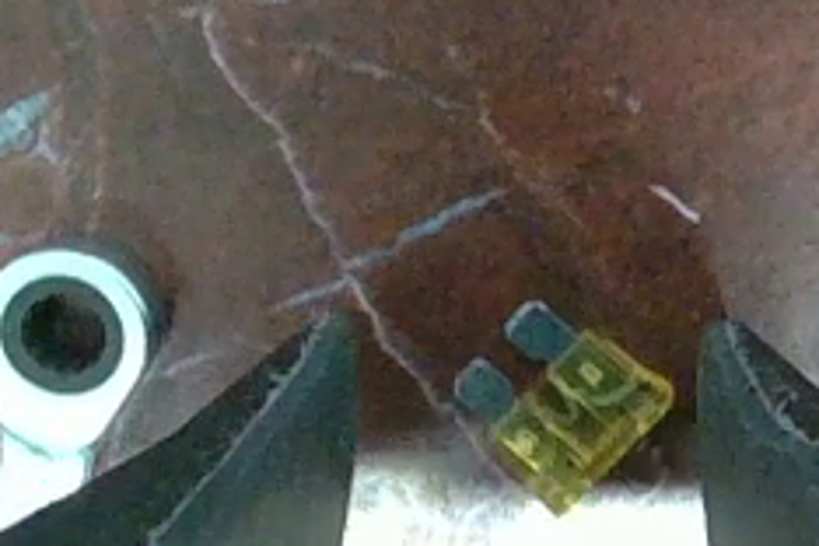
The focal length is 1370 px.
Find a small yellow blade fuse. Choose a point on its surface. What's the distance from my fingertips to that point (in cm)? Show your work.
Where the fingertips would meet: pixel (471, 340), depth ~ 15.0 cm
Small yellow blade fuse: pixel (600, 400), depth ~ 15.0 cm
Ahead = object depth - fingertip depth = 15.0 - 15.0 = 0.0 cm
Right of the fingertips ~ 1.4 cm
Down from the fingertips ~ 0.7 cm
Total distance = sqrt(ahead**2 + right**2 + down**2) = sqrt(0.0**2 + 1.4**2 + 0.7**2) = 1.6 cm
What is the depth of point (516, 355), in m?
0.151
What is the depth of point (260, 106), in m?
0.146
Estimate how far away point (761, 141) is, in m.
0.145
